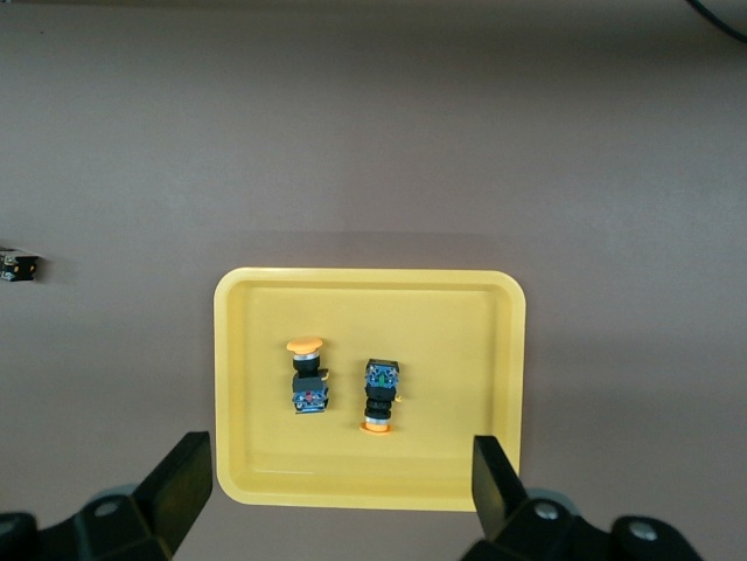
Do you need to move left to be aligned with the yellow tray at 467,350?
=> no
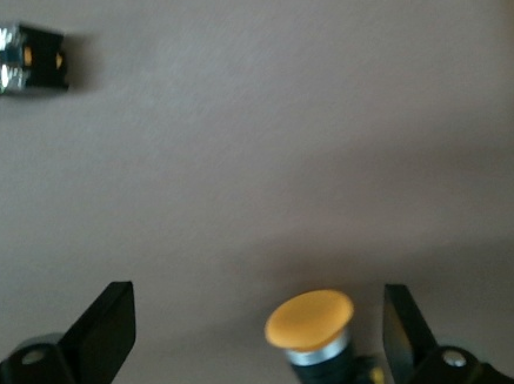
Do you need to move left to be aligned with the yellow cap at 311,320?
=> no
